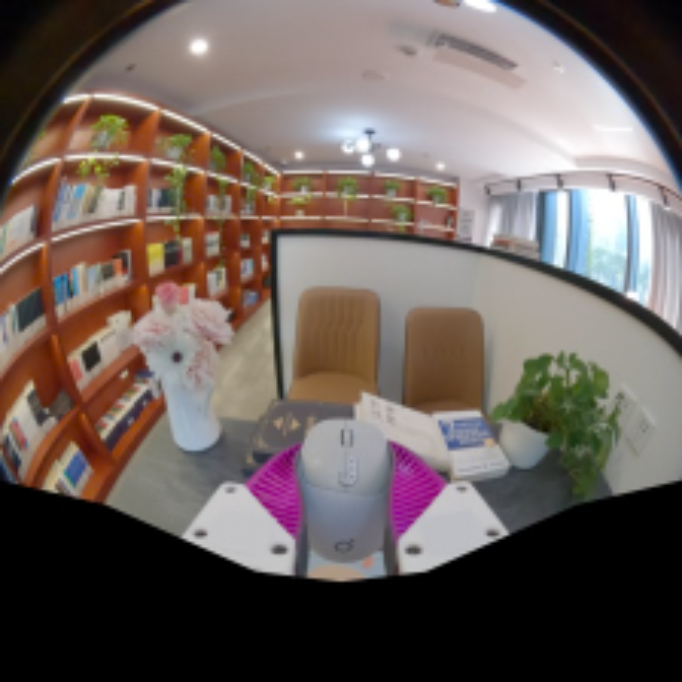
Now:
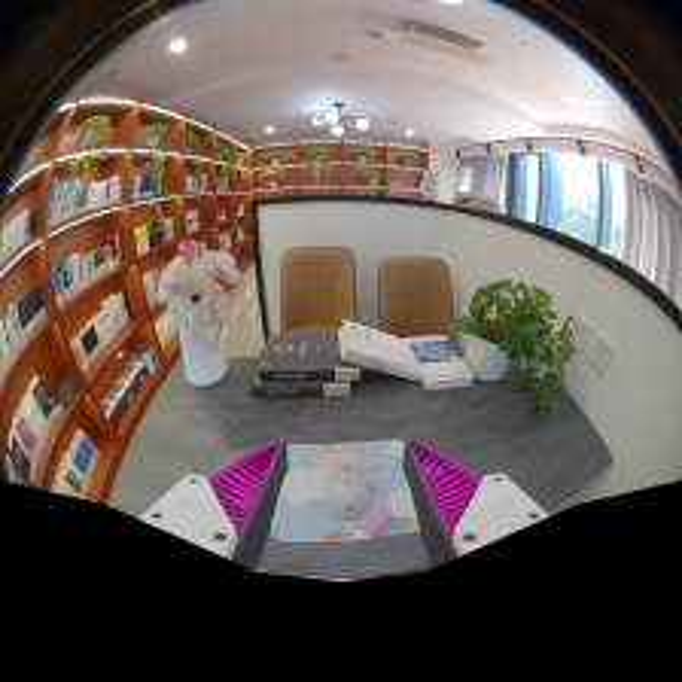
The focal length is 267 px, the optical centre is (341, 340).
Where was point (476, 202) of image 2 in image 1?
[514, 246]
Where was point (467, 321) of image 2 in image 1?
[513, 405]
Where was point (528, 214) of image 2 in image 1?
[556, 256]
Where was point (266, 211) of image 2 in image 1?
[287, 244]
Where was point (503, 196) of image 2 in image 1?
[533, 236]
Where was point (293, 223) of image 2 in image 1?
[315, 259]
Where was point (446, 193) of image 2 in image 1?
[477, 233]
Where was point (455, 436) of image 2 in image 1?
hidden
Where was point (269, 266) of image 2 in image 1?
[286, 305]
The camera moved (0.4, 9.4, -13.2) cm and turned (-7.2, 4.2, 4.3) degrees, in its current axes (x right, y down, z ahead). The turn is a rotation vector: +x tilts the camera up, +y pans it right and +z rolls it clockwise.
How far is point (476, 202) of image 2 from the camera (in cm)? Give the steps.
Same point in image 1: (514, 246)
Lens distortion: too large to triangulate
Depth ~ 107.2 cm
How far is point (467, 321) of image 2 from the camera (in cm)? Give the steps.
Same point in image 1: (513, 405)
Lens distortion: too large to triangulate
Depth ~ 60.2 cm
